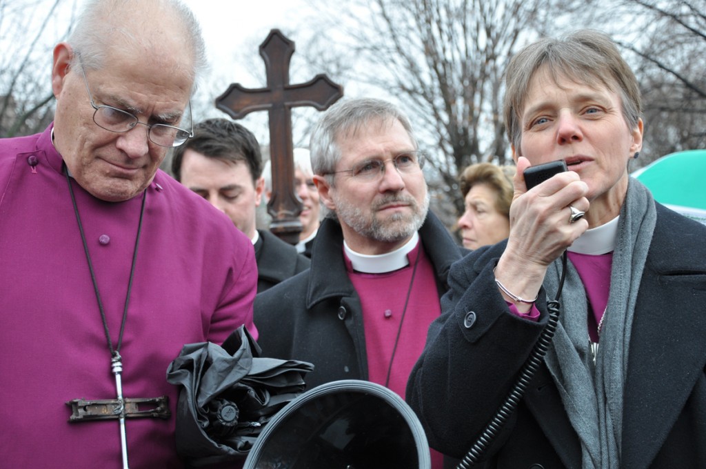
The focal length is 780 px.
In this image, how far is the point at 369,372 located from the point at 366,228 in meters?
0.68

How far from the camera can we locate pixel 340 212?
3.67 metres

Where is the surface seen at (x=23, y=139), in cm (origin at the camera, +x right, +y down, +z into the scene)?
(-114, -33, 268)

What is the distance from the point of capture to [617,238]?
2.45 metres

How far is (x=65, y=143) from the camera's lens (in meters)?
2.54

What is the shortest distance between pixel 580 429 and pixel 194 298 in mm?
1320

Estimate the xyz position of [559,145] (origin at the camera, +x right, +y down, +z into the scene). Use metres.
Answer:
(0.64, -0.27, 2.40)

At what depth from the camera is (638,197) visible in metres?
2.51

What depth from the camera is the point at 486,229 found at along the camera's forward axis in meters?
5.31

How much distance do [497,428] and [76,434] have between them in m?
1.24

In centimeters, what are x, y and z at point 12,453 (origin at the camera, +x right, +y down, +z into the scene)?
(-98, 63, 222)

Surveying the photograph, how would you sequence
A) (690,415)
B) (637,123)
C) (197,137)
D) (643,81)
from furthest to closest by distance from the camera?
(643,81) > (197,137) > (637,123) > (690,415)

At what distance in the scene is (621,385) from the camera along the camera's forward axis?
221 cm

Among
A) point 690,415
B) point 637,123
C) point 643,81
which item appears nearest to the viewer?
point 690,415

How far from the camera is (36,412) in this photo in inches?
89.2

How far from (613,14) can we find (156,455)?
11.2 m

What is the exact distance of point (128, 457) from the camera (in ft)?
7.83

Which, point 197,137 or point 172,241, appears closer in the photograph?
point 172,241

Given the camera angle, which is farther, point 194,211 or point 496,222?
point 496,222

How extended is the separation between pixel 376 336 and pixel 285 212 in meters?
3.37

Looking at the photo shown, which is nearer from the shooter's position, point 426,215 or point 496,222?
point 426,215

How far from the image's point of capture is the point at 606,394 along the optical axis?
87.7 inches

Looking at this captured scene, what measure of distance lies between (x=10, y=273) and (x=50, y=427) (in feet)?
1.56
